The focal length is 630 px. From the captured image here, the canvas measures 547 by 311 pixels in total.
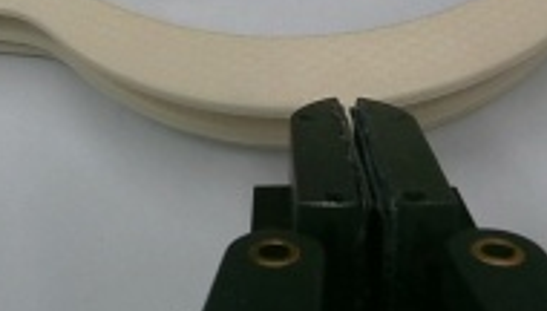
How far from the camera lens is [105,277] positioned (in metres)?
0.126

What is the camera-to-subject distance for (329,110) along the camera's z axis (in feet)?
0.307

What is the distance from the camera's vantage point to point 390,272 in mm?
75

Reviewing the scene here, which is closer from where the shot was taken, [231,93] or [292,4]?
[231,93]

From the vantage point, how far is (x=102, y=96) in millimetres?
147

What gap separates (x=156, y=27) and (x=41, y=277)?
5.5 cm

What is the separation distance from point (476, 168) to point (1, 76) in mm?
113

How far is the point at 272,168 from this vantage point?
122 mm

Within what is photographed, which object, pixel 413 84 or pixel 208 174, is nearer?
pixel 413 84

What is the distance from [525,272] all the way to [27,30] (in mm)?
118

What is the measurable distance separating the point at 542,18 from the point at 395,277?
0.063 m

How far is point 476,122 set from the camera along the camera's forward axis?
0.132 metres

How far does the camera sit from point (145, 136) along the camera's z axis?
0.141 metres

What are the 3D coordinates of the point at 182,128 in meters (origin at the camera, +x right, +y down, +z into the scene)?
(-0.018, -0.006, 0.128)

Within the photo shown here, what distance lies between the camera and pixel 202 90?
10.6cm

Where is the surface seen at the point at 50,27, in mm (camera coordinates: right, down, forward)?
(-43, -25, 120)

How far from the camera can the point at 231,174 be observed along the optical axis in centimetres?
12.3

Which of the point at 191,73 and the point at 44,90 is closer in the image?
the point at 191,73

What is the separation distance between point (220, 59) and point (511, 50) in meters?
0.050

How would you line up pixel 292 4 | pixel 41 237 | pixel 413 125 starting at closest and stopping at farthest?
1. pixel 413 125
2. pixel 41 237
3. pixel 292 4

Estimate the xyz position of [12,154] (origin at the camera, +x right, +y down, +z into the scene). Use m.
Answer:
(-0.058, -0.001, 0.142)

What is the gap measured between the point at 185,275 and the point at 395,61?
57 mm

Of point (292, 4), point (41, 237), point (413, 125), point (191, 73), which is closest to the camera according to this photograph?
point (413, 125)
